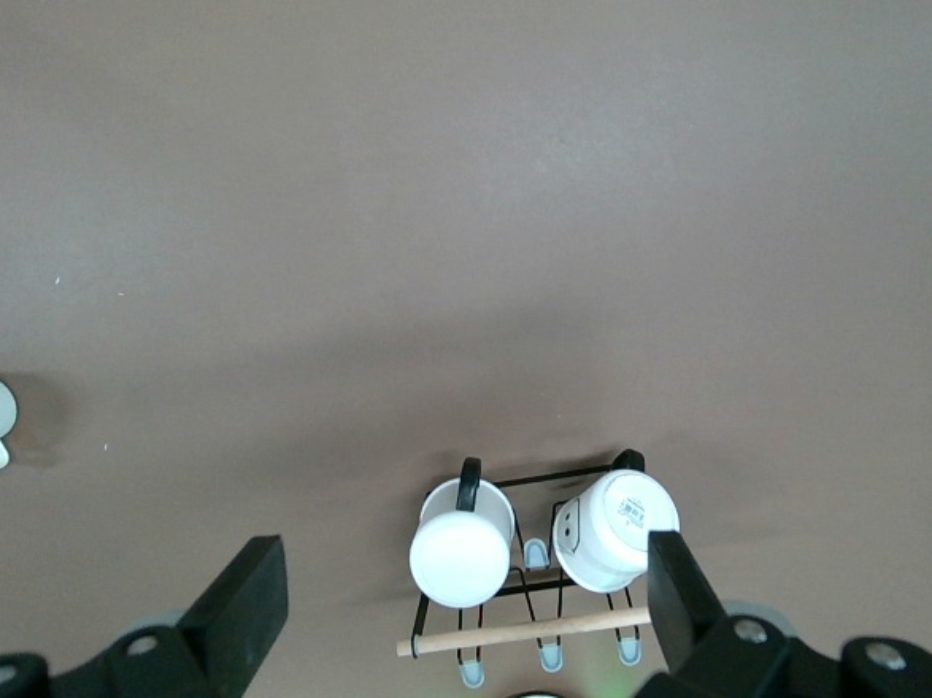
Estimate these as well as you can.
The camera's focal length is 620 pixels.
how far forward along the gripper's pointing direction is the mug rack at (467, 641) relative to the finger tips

Roughly 32.6 cm.

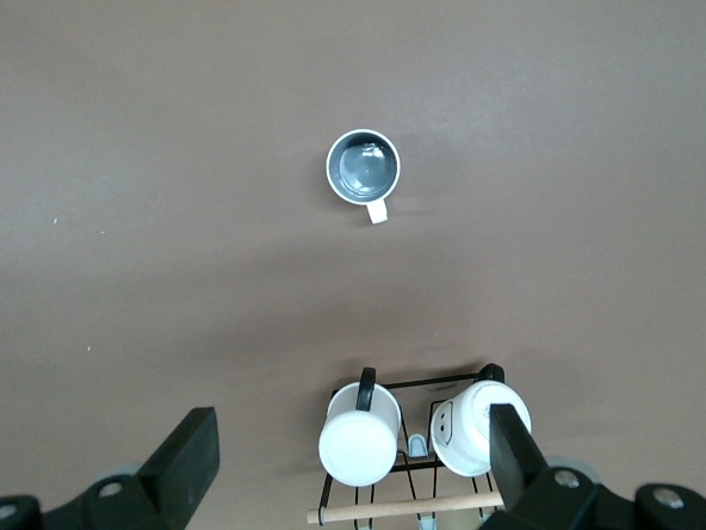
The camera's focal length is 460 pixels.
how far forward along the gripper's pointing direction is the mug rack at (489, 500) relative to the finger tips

Roughly 29.8 cm.

